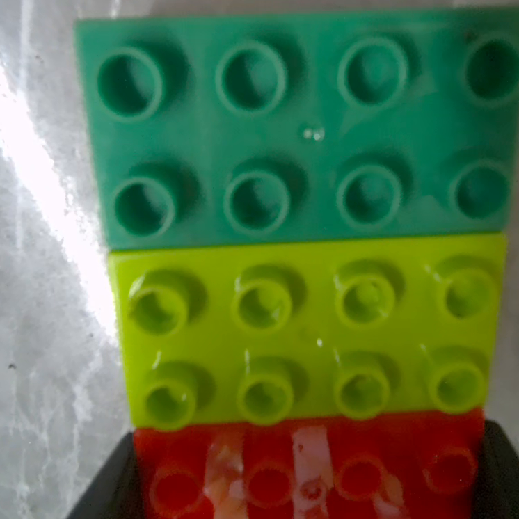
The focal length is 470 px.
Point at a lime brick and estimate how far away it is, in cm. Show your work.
Position in the image: (307, 331)
Endpoints: (120, 342), (496, 321)
Size in pixels = √((496 - 120)² + (342 - 321)²) = 377 px
Real size ≈ 5.9 cm
Depth = focal length × real size / size in pixels = 470 × 5.9 / 377 = 7.4 cm
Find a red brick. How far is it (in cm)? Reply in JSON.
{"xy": [307, 492], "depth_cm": 8.2}
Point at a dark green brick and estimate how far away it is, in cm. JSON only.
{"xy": [302, 125], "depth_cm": 6.4}
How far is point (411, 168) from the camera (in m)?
0.07
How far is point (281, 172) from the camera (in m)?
0.07
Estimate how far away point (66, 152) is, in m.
0.11
